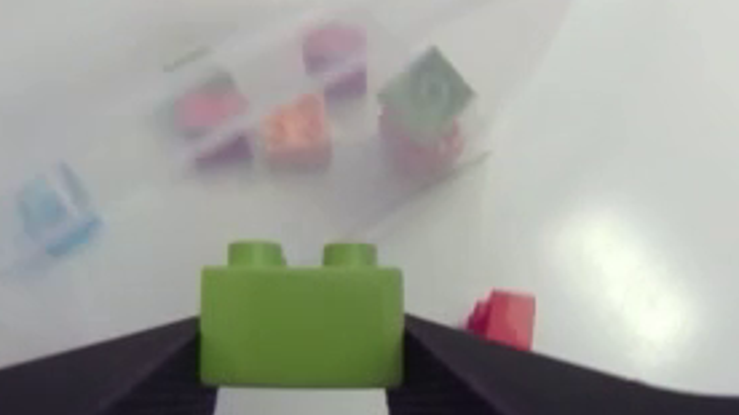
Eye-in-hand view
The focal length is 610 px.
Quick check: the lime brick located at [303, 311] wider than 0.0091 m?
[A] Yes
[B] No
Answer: A
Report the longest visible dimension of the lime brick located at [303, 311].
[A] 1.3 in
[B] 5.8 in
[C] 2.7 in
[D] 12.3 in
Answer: A
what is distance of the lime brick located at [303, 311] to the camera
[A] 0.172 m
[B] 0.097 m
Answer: B
